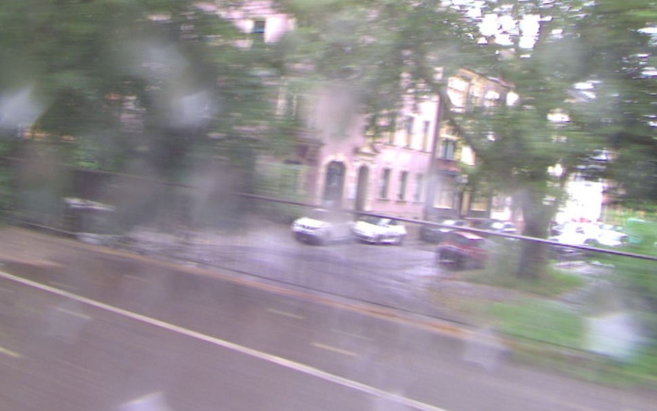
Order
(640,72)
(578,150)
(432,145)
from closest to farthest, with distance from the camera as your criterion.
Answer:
(578,150) → (640,72) → (432,145)

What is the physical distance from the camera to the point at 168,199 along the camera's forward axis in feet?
30.4

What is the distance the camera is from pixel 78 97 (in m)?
7.89

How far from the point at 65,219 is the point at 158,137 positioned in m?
2.15

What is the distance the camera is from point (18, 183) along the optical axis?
9.79m

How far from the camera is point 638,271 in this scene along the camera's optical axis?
6.26 metres

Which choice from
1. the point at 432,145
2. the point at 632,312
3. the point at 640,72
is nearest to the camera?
the point at 632,312

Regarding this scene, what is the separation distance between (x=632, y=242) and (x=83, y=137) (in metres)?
6.64

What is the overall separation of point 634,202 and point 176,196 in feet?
46.3

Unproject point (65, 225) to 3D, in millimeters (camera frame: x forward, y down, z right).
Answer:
(10475, 308, -4230)

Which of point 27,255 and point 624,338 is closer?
point 624,338

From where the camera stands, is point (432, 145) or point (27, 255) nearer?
point (27, 255)

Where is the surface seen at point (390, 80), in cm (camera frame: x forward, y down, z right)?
(2167, -391, 199)

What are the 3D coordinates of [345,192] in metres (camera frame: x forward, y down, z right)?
(40.37, -0.80, 0.95)

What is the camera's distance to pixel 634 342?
5887 millimetres

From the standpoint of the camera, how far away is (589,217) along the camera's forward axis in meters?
79.3

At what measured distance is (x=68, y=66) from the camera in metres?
8.58

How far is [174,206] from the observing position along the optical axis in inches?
353

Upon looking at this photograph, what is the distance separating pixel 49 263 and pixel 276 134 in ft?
13.3

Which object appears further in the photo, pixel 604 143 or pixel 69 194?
pixel 604 143

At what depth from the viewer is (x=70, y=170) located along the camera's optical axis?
30.2 feet

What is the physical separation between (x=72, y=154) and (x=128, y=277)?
185 centimetres

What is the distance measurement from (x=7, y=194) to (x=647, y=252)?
8408 mm
